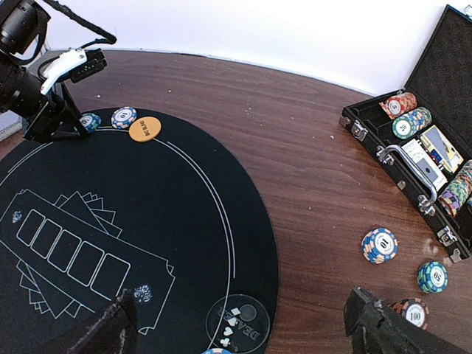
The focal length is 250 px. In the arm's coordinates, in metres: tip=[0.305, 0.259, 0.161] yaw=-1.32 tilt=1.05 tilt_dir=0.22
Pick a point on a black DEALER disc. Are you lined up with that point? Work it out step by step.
Black DEALER disc: pixel (237, 324)
Spot straight below the gripper: (236, 323)
Error right in the picture ~ 0.002 m
Error up in the picture ~ 0.000 m
Picture right, in the arm's axes = (cos(yaw), sin(yaw)) = (cos(-1.32), sin(-1.32)) = (0.248, -0.969)
Picture up, in the arm's axes = (-sin(yaw), cos(yaw)) = (0.969, 0.248)
Move = error right * picture right + error up * picture up = 0.002 * (0.248, -0.969) + 0.000 * (0.969, 0.248) = (0.000, -0.002) m
Target = tip + move = (0.305, 0.259) + (0.000, -0.002) = (0.305, 0.257) m
Distance to move = sqrt(0.000**2 + (-0.002)**2) = 0.002 m
Lined up (within 0.02 m)? 0.002 < 0.02, so yes
